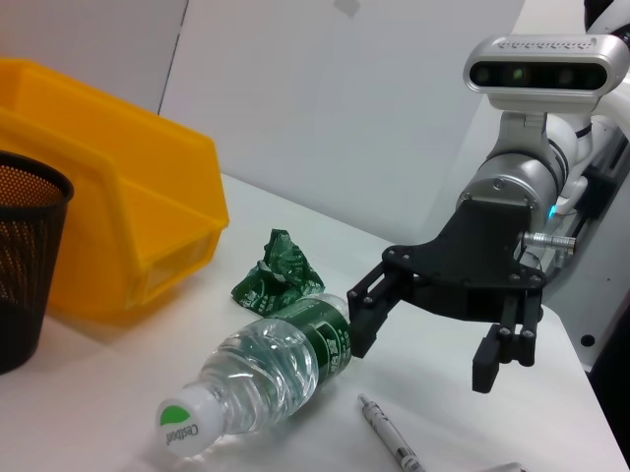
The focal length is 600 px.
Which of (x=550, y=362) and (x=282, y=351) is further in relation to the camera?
(x=550, y=362)

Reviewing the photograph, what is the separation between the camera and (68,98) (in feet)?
1.650

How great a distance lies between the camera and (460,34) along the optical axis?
2.454 feet

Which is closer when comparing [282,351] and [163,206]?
[282,351]

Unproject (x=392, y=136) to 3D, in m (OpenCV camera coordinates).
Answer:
(0.112, -0.136, 0.799)

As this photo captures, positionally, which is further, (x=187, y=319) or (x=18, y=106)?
(x=18, y=106)

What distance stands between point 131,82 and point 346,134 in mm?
280

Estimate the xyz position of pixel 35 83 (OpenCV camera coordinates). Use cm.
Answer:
(-22.8, -13.0, 50.7)

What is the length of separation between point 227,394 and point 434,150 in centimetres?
56.1

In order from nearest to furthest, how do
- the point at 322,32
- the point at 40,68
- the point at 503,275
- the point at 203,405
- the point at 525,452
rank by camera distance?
the point at 203,405 → the point at 503,275 → the point at 525,452 → the point at 40,68 → the point at 322,32

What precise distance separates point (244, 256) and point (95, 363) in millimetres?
250

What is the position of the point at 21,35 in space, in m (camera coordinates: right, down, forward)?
(-0.243, -0.172, 0.513)

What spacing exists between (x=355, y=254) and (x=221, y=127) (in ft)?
0.886

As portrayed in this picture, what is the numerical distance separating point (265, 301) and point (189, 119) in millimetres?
419

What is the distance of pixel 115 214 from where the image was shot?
367 mm

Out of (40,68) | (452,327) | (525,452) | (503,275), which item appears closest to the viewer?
(503,275)

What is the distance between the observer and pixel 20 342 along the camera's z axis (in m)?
0.343

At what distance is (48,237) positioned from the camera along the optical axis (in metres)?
0.322

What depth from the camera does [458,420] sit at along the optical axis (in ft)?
1.509

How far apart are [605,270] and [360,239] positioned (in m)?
1.697

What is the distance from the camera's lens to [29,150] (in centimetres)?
37.3

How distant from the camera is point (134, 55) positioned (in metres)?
0.712

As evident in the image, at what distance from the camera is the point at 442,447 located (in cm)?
41.9
